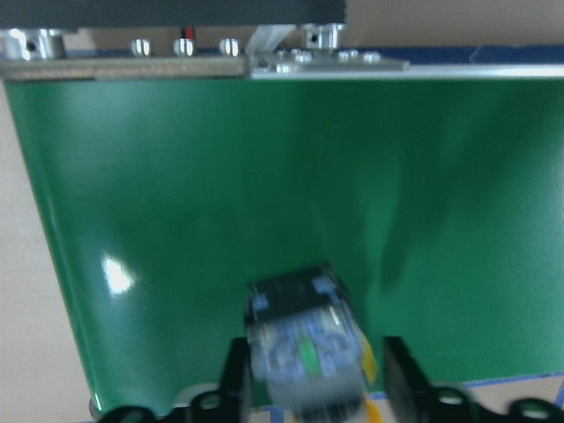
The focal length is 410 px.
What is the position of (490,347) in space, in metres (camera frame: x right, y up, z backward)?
(0.102, -0.068, -0.202)

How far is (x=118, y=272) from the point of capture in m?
0.158

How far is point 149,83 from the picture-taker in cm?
13.1

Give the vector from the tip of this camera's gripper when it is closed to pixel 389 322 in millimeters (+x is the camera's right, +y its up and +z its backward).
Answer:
(35, 8, -26)

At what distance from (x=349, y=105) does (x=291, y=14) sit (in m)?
0.040

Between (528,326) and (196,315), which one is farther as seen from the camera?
(528,326)

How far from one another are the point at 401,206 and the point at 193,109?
0.088 metres

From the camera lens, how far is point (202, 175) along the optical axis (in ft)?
0.483

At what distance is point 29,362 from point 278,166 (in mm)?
225

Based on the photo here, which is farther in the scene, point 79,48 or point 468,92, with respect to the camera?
point 79,48

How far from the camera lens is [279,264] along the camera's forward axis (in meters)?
0.167

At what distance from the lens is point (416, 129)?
151mm

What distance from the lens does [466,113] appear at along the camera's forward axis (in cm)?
15.1

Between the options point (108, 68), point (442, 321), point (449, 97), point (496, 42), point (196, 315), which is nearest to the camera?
point (108, 68)

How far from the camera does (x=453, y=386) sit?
11.4cm

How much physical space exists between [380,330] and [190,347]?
8.5 centimetres

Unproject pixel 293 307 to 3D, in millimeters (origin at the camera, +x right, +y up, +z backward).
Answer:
(2, -34, -142)

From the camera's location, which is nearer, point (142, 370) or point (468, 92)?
point (468, 92)

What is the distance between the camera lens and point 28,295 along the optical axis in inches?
9.41

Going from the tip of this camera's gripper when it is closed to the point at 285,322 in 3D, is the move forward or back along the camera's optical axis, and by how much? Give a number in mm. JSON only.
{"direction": "back", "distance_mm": 23}

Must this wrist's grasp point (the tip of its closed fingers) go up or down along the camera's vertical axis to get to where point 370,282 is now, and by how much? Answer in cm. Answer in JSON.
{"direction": "up", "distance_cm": 2.7}

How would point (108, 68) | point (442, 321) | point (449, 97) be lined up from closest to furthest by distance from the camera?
point (108, 68) < point (449, 97) < point (442, 321)

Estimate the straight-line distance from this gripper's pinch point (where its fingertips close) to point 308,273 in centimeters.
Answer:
3.3

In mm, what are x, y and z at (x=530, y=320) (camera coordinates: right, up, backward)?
(120, -54, -198)

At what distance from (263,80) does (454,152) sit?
7.8 centimetres

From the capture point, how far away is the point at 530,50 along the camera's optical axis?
21.7 cm

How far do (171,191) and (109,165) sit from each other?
22 mm
